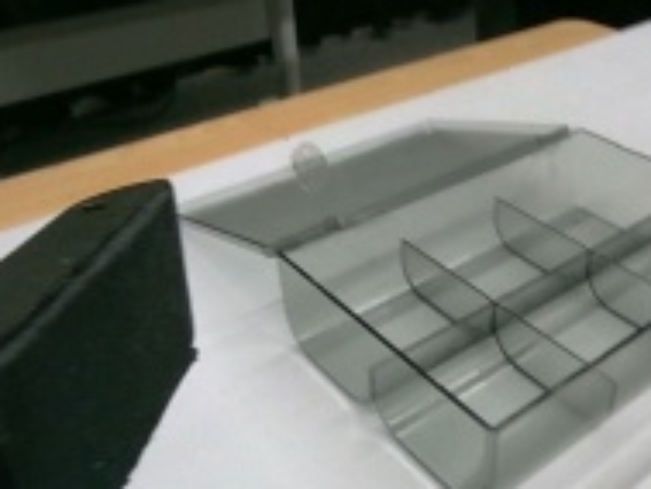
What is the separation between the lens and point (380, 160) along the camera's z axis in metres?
0.458

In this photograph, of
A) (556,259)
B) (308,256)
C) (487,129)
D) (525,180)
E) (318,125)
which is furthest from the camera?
(318,125)

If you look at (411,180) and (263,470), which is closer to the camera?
(263,470)

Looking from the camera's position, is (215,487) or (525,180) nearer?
(215,487)

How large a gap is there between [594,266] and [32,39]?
1.670m

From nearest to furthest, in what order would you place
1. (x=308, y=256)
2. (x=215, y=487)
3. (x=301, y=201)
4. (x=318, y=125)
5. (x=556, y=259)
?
(x=215, y=487), (x=308, y=256), (x=556, y=259), (x=301, y=201), (x=318, y=125)

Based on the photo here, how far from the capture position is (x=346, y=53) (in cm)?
266.6

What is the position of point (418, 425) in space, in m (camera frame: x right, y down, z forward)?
(0.032, 0.061, 0.250)

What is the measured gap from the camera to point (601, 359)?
0.760 feet

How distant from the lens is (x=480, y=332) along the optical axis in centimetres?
29.8

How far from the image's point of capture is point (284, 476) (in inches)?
10.42

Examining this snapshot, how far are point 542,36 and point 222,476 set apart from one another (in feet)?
1.818

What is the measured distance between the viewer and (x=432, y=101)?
53.4 cm

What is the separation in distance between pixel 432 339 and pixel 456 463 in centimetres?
6.3

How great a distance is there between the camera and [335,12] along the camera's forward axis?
2.655 meters

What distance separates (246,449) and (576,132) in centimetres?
22.9

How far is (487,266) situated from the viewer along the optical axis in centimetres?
35.5

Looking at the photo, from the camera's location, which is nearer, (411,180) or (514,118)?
(411,180)

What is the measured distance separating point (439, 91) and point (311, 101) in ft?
0.331

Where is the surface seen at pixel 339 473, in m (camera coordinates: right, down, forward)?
(0.006, 0.080, 0.263)

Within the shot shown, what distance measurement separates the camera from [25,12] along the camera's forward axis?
6.629 feet

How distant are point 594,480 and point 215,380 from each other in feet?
0.497

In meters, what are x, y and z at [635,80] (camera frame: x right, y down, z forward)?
(0.237, -0.126, 0.545)
